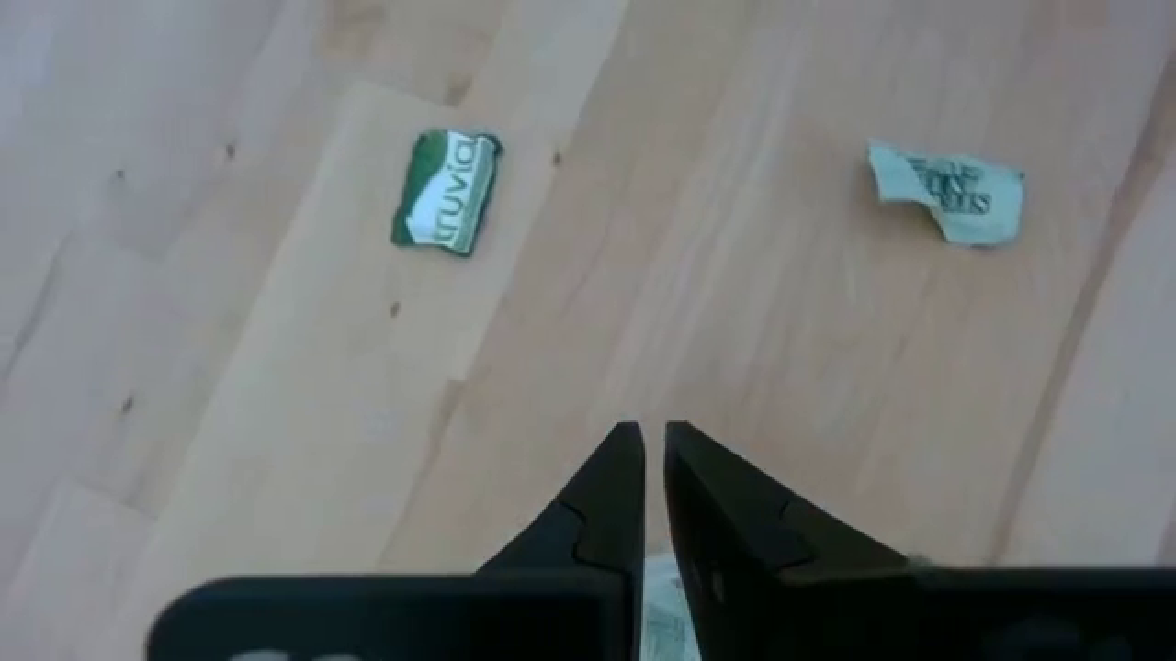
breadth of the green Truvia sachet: 1.3 in.
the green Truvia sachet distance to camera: 8.6 in.
